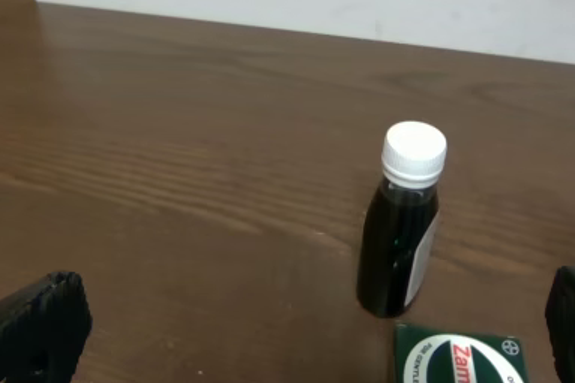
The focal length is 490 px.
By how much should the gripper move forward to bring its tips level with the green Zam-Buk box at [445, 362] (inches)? 3.3 inches
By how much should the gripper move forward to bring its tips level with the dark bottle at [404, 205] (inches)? 4.9 inches
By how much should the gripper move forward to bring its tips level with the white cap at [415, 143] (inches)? 5.2 inches
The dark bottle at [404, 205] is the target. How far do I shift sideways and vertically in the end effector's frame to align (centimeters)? Right: 4.8 centimeters, down: 6.8 centimeters
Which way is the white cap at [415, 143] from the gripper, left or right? Right
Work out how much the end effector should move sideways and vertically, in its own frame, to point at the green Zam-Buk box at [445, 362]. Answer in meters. Right: 0.065 meters, down: 0.128 meters
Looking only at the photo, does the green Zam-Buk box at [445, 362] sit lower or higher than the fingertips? Lower
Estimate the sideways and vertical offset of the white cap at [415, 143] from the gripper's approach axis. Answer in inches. Right: 2.0 inches, down: 1.5 inches
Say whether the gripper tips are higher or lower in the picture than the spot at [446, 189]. Lower
